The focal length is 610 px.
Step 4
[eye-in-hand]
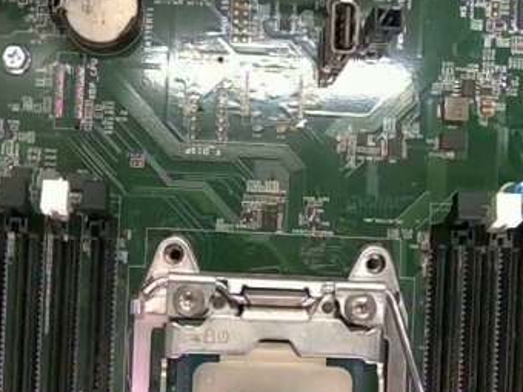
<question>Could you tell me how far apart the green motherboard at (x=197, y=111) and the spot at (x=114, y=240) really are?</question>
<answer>~4.3 cm</answer>
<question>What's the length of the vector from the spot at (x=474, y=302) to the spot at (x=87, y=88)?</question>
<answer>~12.2 cm</answer>
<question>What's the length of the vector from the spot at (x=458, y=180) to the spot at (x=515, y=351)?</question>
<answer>~5.0 cm</answer>
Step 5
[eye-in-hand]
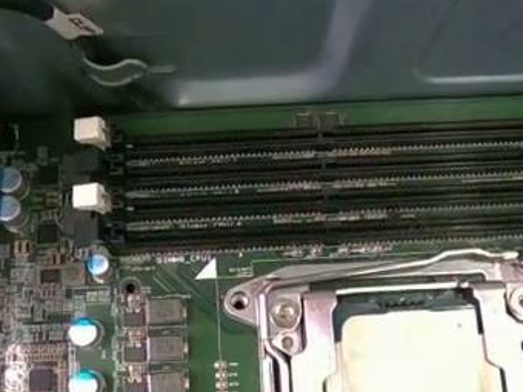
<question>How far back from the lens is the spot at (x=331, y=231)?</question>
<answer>~18.5 cm</answer>
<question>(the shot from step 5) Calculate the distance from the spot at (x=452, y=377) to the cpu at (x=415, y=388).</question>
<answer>~1.1 cm</answer>
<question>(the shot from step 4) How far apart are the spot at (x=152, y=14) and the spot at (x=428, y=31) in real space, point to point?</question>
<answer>~7.8 cm</answer>
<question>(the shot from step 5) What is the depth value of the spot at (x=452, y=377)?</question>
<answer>~16.6 cm</answer>
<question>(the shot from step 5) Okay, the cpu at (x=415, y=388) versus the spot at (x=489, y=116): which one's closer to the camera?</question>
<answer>The cpu at (x=415, y=388)</answer>
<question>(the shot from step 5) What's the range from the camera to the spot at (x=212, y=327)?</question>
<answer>~17.5 cm</answer>
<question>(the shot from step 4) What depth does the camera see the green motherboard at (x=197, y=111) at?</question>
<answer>~17.3 cm</answer>
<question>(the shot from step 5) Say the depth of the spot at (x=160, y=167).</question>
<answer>~18.8 cm</answer>
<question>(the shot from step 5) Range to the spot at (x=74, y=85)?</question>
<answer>~18.2 cm</answer>
